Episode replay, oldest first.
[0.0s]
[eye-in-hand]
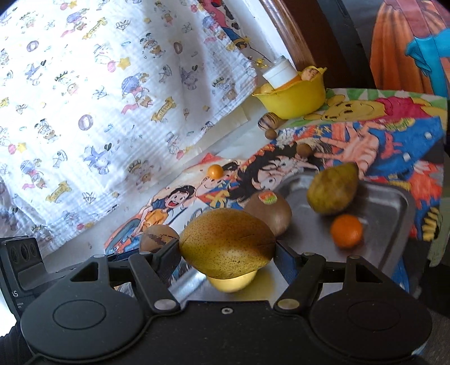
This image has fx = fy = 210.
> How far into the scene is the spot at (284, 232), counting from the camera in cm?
25.6 cm.
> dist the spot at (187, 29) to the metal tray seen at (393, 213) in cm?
61.2 cm.
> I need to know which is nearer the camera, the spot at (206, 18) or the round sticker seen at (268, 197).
The round sticker seen at (268, 197).
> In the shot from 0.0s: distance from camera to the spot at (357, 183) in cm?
21.4 cm.
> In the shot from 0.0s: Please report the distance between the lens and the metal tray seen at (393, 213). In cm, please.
18.0 cm.
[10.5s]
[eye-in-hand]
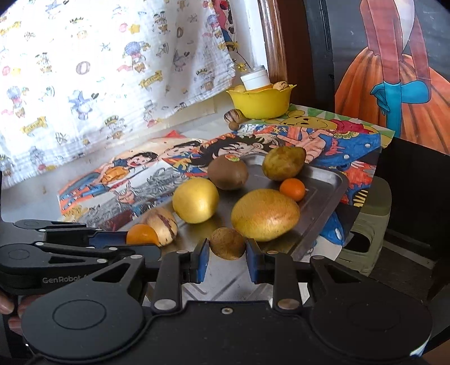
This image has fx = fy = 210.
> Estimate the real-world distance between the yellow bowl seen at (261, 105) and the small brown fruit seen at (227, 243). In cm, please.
53.6 cm.
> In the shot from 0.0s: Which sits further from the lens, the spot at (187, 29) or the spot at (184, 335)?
The spot at (187, 29).
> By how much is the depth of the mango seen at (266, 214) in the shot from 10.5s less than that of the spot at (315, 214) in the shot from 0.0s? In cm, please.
4.9 cm.
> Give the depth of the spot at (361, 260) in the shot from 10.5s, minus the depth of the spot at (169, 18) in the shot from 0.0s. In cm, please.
31.9 cm.
